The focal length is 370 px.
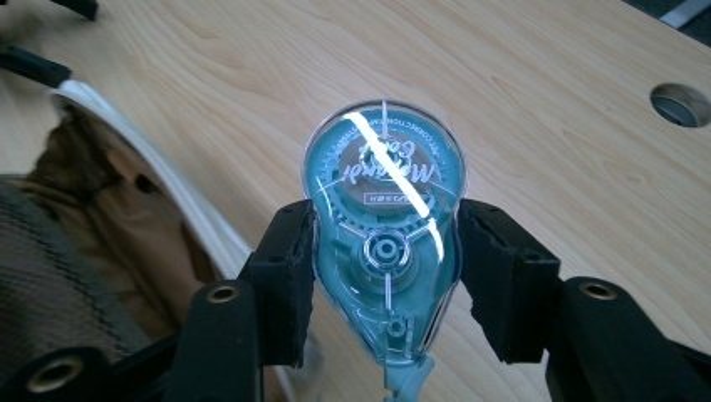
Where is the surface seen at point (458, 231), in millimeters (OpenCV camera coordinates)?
(27, 8, 94)

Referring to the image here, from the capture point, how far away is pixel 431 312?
0.284 ft

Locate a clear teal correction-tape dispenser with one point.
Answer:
(384,243)

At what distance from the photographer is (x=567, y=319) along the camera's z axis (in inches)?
2.47

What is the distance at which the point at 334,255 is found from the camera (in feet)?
0.300

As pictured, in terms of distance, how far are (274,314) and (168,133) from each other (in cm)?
27.2

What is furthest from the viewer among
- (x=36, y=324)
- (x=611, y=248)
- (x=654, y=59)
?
(x=654, y=59)

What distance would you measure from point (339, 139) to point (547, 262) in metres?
0.058

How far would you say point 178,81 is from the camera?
0.319m

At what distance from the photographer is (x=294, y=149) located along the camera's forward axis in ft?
0.937

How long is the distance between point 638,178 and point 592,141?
42 mm

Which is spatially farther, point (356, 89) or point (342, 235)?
point (356, 89)

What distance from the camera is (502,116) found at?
30.1 centimetres

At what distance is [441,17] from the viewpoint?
1.175 feet

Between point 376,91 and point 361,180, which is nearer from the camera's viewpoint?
point 361,180

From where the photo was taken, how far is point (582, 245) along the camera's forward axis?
0.250 meters

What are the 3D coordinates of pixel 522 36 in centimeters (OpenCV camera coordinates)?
(16.0, -15.7, 34.6)

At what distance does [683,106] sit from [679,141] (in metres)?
0.047
